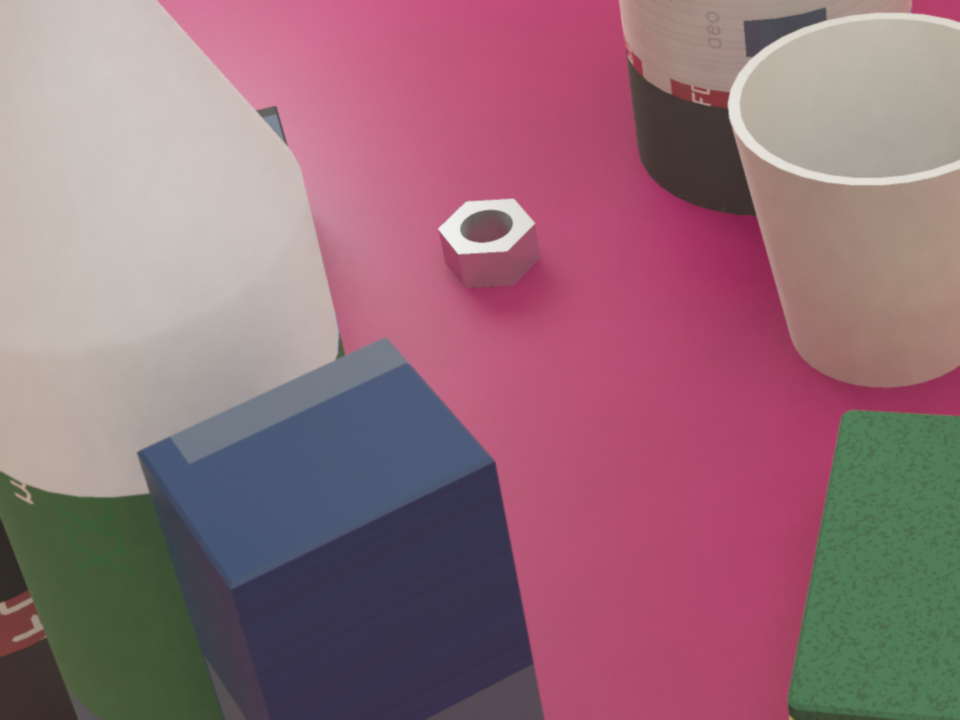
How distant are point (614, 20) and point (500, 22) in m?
0.040

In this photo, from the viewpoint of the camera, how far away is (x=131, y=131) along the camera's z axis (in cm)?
41.0

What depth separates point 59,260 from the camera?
0.413 meters

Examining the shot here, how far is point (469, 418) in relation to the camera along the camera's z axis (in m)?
0.670

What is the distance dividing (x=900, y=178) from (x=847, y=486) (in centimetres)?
8.0

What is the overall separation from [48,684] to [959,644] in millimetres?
220

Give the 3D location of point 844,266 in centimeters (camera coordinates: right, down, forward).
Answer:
(9.6, -2.5, 62.2)

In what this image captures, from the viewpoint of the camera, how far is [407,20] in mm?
835

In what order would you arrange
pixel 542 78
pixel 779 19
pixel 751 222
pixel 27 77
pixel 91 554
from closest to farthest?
pixel 27 77 < pixel 91 554 < pixel 779 19 < pixel 751 222 < pixel 542 78

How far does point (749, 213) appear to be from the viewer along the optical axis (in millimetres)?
722

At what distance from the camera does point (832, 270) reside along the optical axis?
62.5cm

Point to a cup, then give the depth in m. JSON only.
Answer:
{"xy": [860, 234], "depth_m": 0.610}

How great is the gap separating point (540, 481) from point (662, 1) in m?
0.147

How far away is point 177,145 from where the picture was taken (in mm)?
416

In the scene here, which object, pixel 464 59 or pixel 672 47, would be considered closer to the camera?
pixel 672 47

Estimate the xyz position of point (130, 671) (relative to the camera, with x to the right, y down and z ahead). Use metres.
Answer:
(-0.070, 0.063, 0.476)

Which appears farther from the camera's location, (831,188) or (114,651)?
(831,188)

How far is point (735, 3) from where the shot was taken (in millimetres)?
672
